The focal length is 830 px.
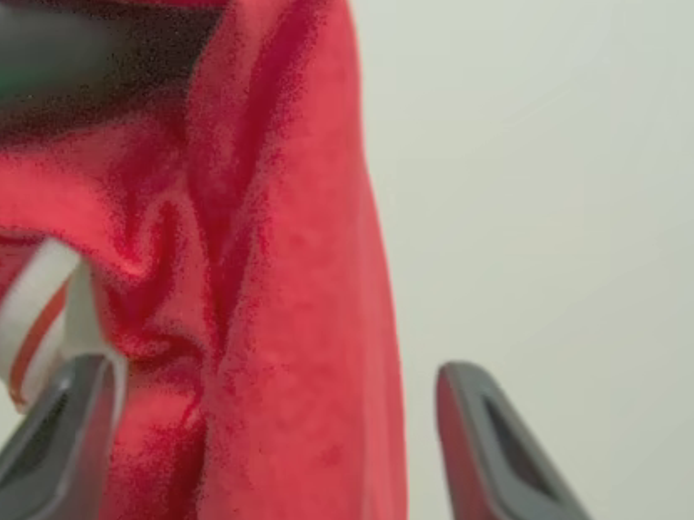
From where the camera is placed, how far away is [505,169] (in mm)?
646

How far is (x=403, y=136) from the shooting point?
67.5cm

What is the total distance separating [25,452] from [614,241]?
23.06 inches

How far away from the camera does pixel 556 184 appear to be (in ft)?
2.080

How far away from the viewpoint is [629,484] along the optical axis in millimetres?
625

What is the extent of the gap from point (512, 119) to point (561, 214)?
8.1 cm

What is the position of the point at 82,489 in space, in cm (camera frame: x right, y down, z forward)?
(-2.7, 2.4, 8.1)

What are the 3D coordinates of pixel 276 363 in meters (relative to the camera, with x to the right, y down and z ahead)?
(-0.008, 0.012, 0.089)

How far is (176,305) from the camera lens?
0.097 m

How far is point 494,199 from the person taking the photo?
2.136ft

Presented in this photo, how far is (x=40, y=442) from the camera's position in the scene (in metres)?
0.083

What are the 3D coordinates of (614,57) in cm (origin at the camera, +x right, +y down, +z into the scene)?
(18.7, -14.2, 61.4)

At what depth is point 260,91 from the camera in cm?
9.3

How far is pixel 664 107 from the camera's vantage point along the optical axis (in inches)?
23.79
